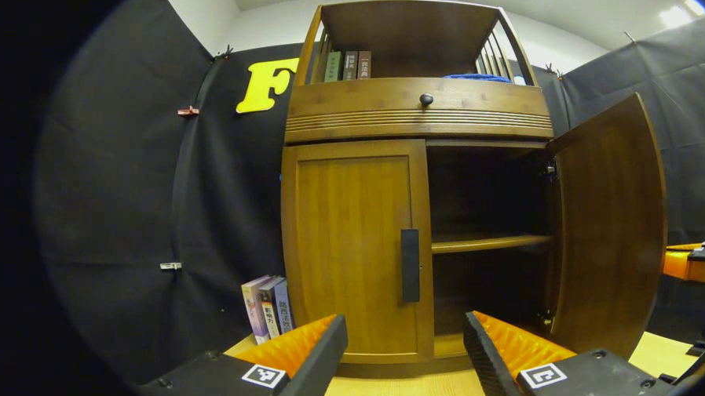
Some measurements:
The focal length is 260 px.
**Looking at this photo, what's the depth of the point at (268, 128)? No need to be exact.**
It's 252 millimeters away.

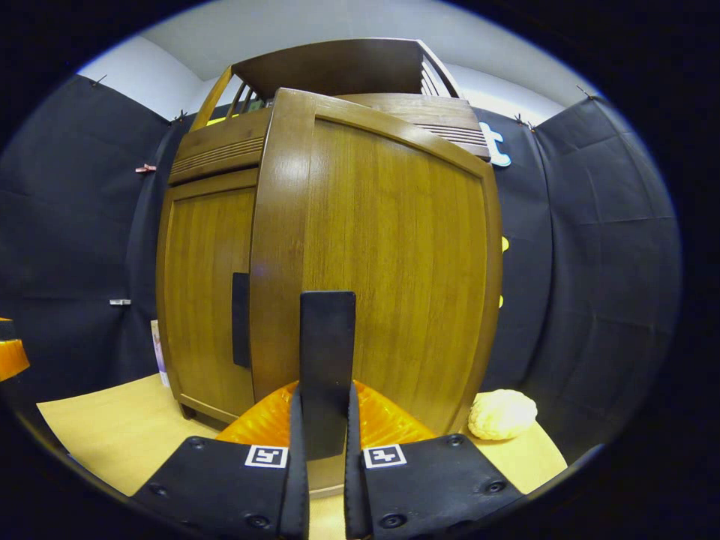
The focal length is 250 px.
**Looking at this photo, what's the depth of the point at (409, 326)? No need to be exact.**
It's 201 millimeters away.

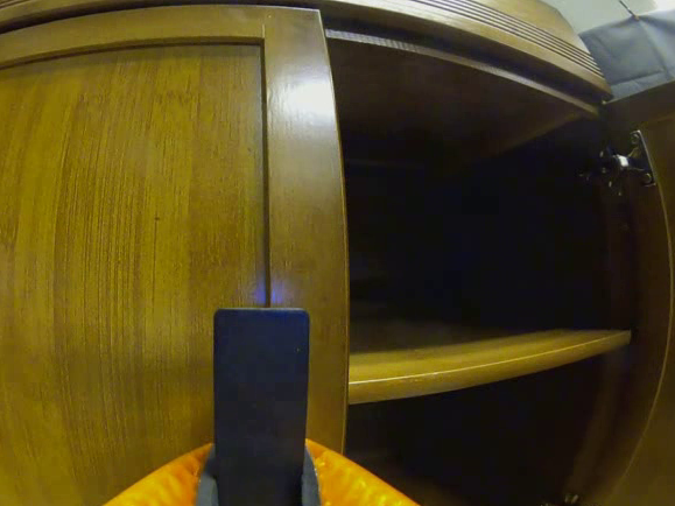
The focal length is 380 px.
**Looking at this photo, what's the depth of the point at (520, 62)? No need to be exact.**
It's 247 millimeters away.

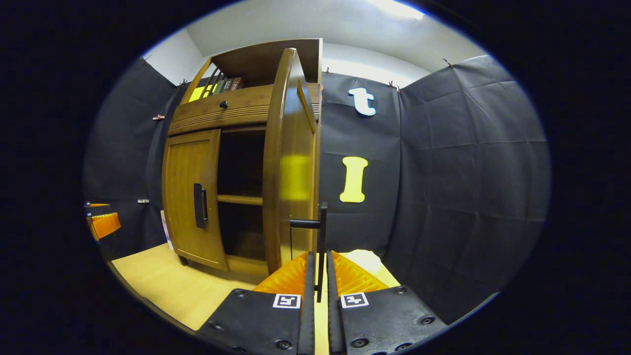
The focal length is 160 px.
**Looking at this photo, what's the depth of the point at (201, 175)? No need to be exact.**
It's 365 millimeters away.

